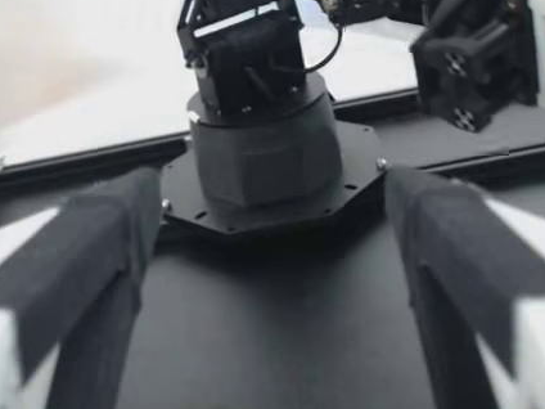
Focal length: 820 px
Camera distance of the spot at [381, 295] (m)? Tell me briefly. Around 0.583 m.
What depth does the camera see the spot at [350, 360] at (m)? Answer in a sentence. The spot at [350, 360] sits about 0.525 m away.
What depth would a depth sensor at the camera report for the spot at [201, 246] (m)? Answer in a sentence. It's 0.684 m away.
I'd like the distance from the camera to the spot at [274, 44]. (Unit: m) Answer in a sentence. Its depth is about 0.612 m.
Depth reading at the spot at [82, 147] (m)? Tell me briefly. Roughly 0.896 m from the viewpoint.
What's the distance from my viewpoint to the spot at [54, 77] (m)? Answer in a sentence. It's roughly 0.881 m from the lens.
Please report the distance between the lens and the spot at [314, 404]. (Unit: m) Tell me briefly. Looks like 0.496 m.
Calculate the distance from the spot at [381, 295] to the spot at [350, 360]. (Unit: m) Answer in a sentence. I get 0.073 m.
